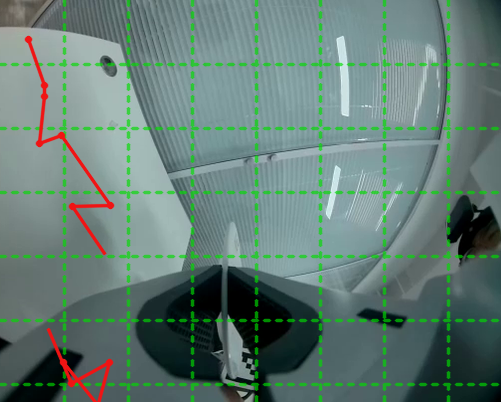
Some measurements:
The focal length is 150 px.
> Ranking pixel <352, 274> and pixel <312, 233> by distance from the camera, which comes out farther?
pixel <352, 274>
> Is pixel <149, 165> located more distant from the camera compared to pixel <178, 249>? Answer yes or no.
no
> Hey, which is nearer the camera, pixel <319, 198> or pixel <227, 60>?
pixel <227, 60>
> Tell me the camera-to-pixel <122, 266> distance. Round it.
10 in
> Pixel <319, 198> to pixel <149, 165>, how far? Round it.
31 in
